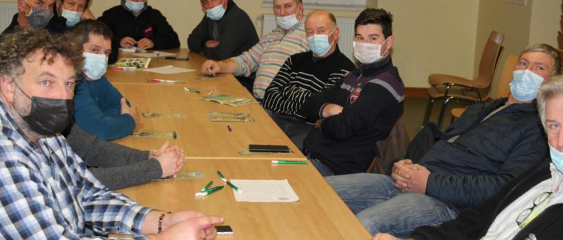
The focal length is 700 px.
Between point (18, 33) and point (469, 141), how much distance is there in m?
1.88

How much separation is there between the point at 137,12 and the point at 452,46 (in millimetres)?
3704

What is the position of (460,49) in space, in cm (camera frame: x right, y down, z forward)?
(209, -82, 817)

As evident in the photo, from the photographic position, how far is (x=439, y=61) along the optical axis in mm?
8198

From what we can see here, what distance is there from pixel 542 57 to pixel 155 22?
166 inches

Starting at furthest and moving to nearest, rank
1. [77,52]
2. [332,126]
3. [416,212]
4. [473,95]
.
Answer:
[473,95] > [332,126] > [416,212] > [77,52]

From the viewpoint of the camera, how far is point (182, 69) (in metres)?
5.27

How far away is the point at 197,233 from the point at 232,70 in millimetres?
3340

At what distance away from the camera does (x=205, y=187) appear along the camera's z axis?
2507 millimetres

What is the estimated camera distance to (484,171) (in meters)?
2.89

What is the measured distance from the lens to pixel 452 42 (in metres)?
8.13

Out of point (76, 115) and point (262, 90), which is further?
point (262, 90)

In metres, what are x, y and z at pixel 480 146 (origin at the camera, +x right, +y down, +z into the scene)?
(0.83, 0.11, 2.92)

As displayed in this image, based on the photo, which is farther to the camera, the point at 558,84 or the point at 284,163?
the point at 284,163

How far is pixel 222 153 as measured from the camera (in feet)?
9.91

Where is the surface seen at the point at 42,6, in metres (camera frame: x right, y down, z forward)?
(-1.66, -0.79, 4.95)

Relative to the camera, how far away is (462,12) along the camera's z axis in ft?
26.4

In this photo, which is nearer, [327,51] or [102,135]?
[102,135]

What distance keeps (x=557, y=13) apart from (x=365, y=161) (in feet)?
12.7

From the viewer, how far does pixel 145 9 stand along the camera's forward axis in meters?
6.56

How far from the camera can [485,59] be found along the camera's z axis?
619 centimetres

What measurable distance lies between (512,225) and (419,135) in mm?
1225

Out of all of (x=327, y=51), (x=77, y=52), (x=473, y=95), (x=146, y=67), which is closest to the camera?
(x=77, y=52)
